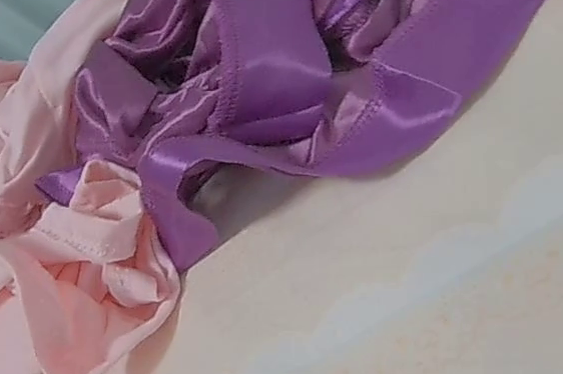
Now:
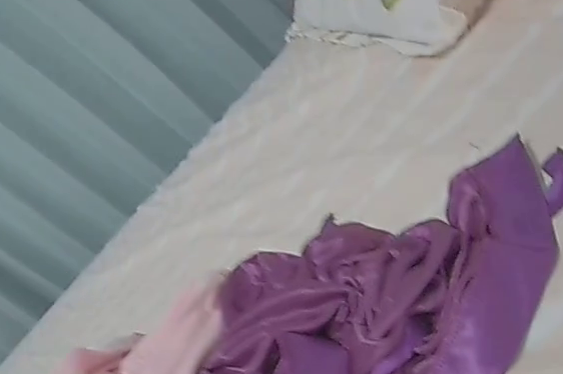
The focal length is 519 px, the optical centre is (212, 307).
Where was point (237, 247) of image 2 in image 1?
out of view
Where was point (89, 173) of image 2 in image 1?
out of view
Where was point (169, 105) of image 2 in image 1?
out of view
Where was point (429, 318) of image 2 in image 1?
out of view
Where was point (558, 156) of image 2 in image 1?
out of view
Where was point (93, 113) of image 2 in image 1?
out of view
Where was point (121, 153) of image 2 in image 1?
out of view
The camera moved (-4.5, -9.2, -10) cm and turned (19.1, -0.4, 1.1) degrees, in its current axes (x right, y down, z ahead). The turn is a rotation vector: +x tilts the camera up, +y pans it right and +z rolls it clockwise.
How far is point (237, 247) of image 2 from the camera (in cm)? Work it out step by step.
Match in image 1: out of view, so can't triangulate
Estimated depth: about 62.0 cm
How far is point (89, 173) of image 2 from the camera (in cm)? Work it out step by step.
Match in image 1: out of view, so can't triangulate
Estimated depth: about 155.4 cm
